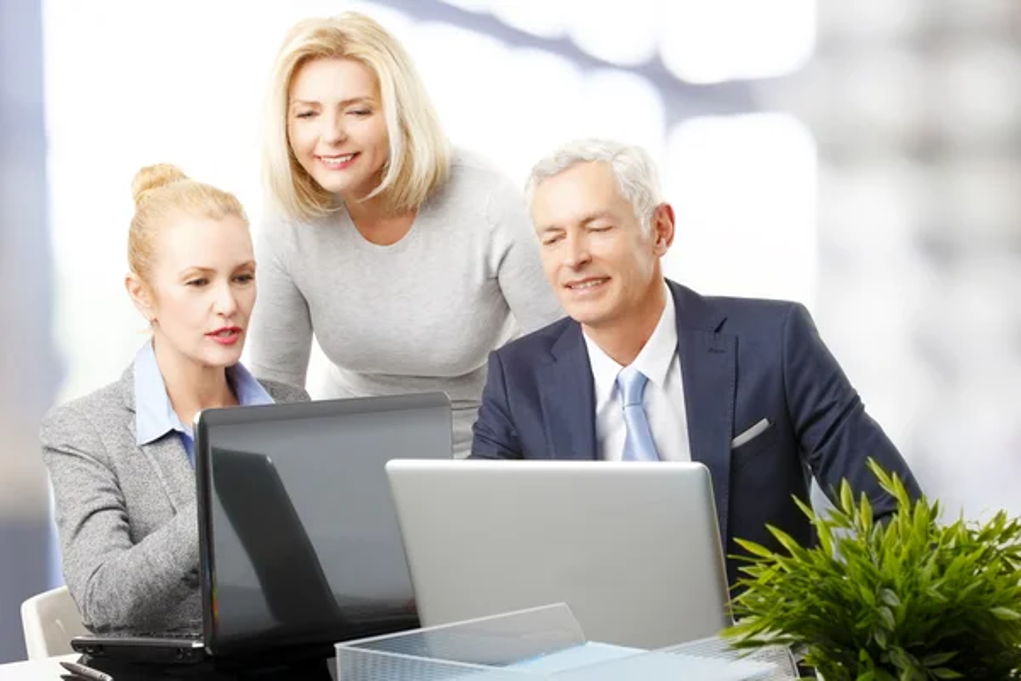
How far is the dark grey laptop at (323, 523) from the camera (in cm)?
321.5
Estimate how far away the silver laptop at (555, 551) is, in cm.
307.4
